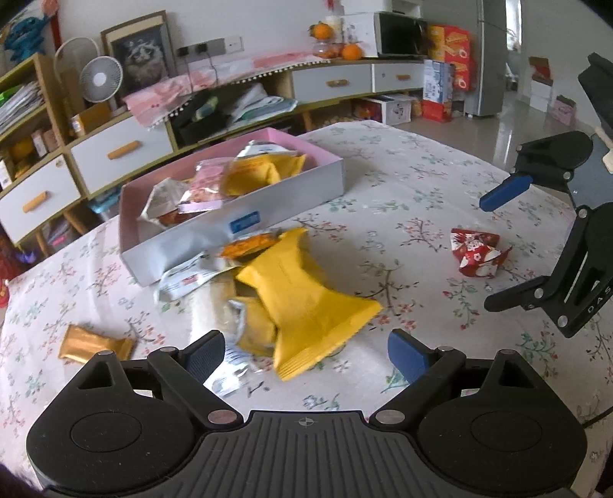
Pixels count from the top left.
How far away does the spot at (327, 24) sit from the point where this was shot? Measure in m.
About 1.112m.
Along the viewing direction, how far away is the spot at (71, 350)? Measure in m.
About 0.194m.
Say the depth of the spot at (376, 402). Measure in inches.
About 6.2in.
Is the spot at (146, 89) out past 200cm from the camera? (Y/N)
N.
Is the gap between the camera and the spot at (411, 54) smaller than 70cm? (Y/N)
N.
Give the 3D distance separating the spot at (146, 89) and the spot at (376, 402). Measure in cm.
About 116.2cm.
